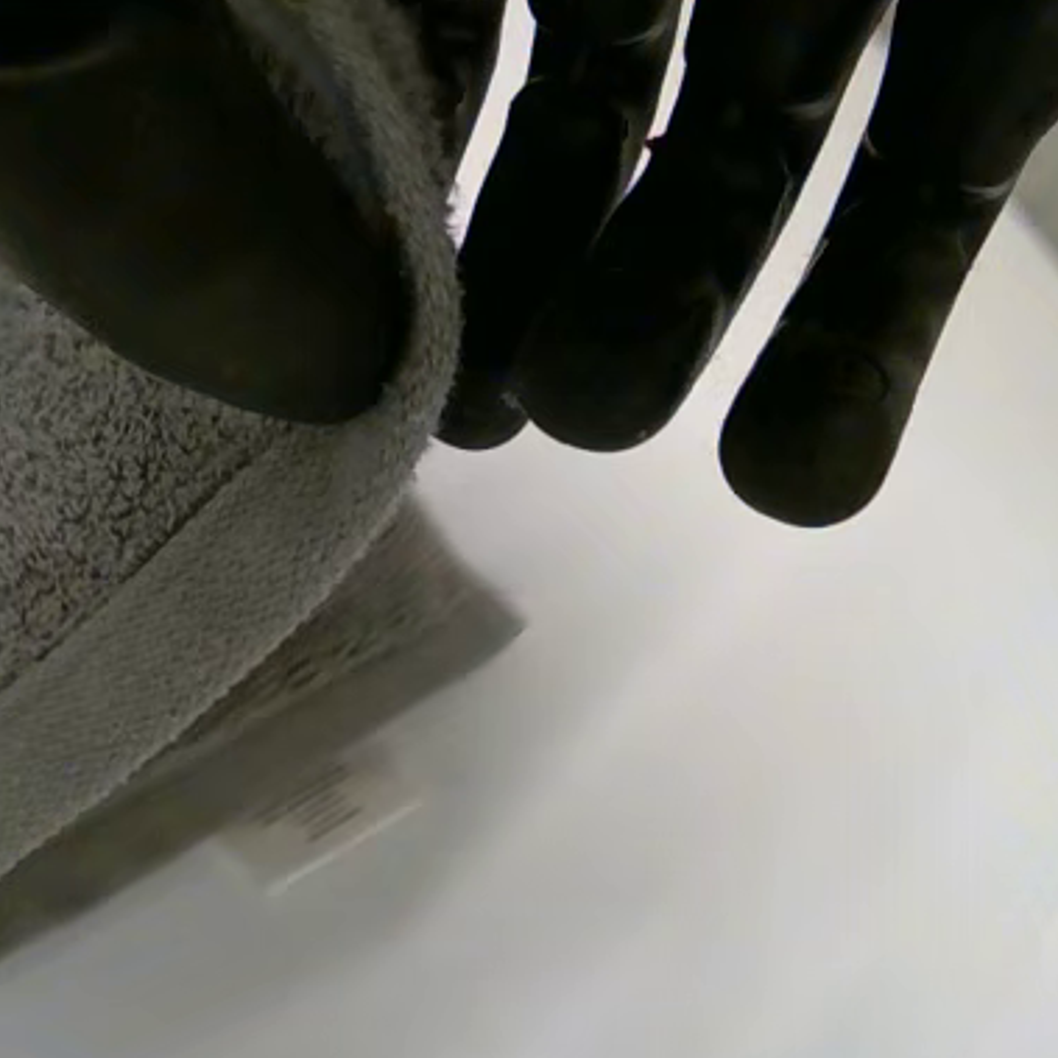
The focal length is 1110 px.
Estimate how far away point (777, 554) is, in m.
0.36
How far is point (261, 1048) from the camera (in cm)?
22.1
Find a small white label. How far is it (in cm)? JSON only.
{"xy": [344, 796], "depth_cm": 25.3}
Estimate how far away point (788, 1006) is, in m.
0.29
